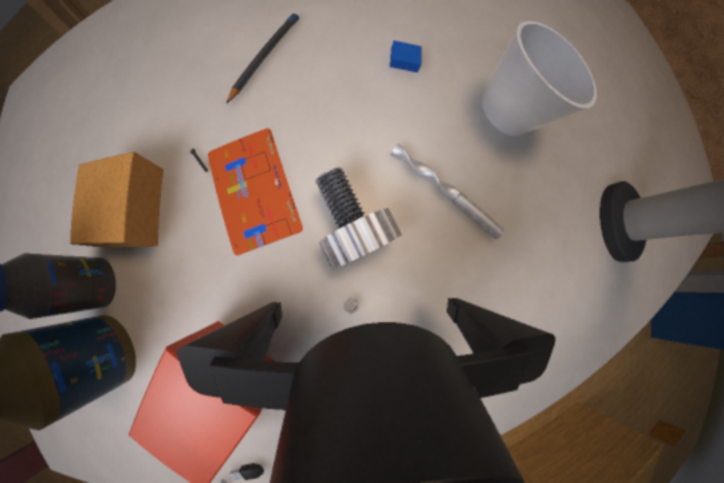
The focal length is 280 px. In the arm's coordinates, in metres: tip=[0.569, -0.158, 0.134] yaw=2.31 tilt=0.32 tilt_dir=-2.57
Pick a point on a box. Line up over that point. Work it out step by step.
Box: pixel (117, 203)
Going straight down, the gripper lands at: (358, 298)
Offset right in the image ≈ -0.166 m
Offset up in the image ≈ 0.065 m
Image right, in the arm's axes = (cos(yaw), sin(yaw)) = (cos(2.31), sin(2.31)) = (-0.674, 0.739)
Image up, in the arm's axes = (-sin(yaw), cos(yaw)) = (-0.739, -0.674)
Move = offset right * image right + offset up * image up = -0.166 * (-0.674, 0.739) + 0.065 * (-0.739, -0.674) = (0.064, -0.166) m
Goal = tip + move = (0.569, -0.158) + (0.064, -0.166) = (0.633, -0.324) m
Length of the move = sqrt(0.064^2 + (-0.166)^2) = 0.178 m
Lined up to begin with (within 0.02 m)? 0.178 >= 0.02, so no
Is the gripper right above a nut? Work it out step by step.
Nut: pixel (353, 310)
Going straight down, the gripper lands at: (358, 298)
Offset right in the image ≈ -0.004 m
Offset up in the image ≈ -0.007 m
Image right, in the arm's axes = (cos(yaw), sin(yaw)) = (cos(2.31), sin(2.31)) = (-0.674, 0.739)
Image up, in the arm's axes = (-sin(yaw), cos(yaw)) = (-0.739, -0.674)
Move = offset right * image right + offset up * image up = -0.004 * (-0.674, 0.739) + (-0.007) * (-0.739, -0.674) = (0.008, 0.002) m
Goal = tip + move = (0.569, -0.158) + (0.008, 0.002) = (0.577, -0.156) m
Length of the move = sqrt(0.008^2 + 0.002^2) = 0.008 m
Lined up (within 0.02 m)? 0.008 < 0.02, so yes
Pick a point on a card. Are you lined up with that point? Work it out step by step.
Card: pixel (254, 192)
Going straight down, the gripper lands at: (358, 298)
Offset right in the image ≈ -0.074 m
Offset up in the image ≈ 0.076 m
Image right, in the arm's axes = (cos(yaw), sin(yaw)) = (cos(2.31), sin(2.31)) = (-0.674, 0.739)
Image up, in the arm's axes = (-sin(yaw), cos(yaw)) = (-0.739, -0.674)
Move = offset right * image right + offset up * image up = -0.074 * (-0.674, 0.739) + 0.076 * (-0.739, -0.674) = (-0.006, -0.106) m
Goal = tip + move = (0.569, -0.158) + (-0.006, -0.106) = (0.563, -0.264) m
Length of the move = sqrt((-0.006)^2 + (-0.106)^2) = 0.106 m
Lined up (within 0.02 m)? 0.106 >= 0.02, so no
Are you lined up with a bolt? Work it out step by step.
Bolt: pixel (346, 212)
Going straight down, the gripper lands at: (358, 298)
Offset right in the image ≈ -0.008 m
Offset up in the image ≈ 0.055 m
Image right, in the arm's axes = (cos(yaw), sin(yaw)) = (cos(2.31), sin(2.31)) = (-0.674, 0.739)
Image up, in the arm's axes = (-sin(yaw), cos(yaw)) = (-0.739, -0.674)
Move = offset right * image right + offset up * image up = -0.008 * (-0.674, 0.739) + 0.055 * (-0.739, -0.674) = (-0.035, -0.043) m
Goal = tip + move = (0.569, -0.158) + (-0.035, -0.043) = (0.534, -0.201) m
Length of the move = sqrt((-0.035)^2 + (-0.043)^2) = 0.055 m
Lined up (within 0.02 m)? 0.055 >= 0.02, so no
